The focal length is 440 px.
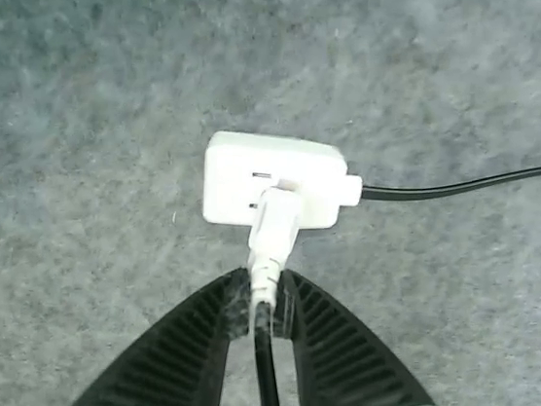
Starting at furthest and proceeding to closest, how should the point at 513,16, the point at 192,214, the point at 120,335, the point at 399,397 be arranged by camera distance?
the point at 120,335
the point at 192,214
the point at 513,16
the point at 399,397

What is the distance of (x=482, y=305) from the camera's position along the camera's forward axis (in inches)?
7.85

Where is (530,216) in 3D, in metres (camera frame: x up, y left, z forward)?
(-0.006, -0.110, 0.180)

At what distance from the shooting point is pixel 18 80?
0.16 m

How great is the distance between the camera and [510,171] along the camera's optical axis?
17.1cm

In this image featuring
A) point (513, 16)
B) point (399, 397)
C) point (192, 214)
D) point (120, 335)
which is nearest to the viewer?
point (399, 397)

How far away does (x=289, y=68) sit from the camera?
15.6cm

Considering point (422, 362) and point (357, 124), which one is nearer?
point (357, 124)

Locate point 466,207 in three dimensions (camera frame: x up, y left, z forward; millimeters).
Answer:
(-2, -81, 178)

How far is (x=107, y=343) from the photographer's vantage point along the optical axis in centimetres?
20.7

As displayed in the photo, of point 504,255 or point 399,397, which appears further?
point 504,255

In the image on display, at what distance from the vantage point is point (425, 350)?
0.690 ft

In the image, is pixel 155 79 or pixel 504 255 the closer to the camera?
pixel 155 79

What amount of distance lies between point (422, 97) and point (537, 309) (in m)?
0.12

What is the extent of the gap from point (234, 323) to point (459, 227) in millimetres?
114

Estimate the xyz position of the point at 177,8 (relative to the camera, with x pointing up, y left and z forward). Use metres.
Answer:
(0.064, 0.030, 0.148)

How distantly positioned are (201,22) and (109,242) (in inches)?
3.72

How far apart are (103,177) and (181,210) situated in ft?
0.10

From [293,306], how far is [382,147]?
8.0 cm

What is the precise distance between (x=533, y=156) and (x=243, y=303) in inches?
5.13

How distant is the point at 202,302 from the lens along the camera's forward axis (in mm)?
113

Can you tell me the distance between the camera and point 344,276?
7.55 inches

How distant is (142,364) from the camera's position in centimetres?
9.0
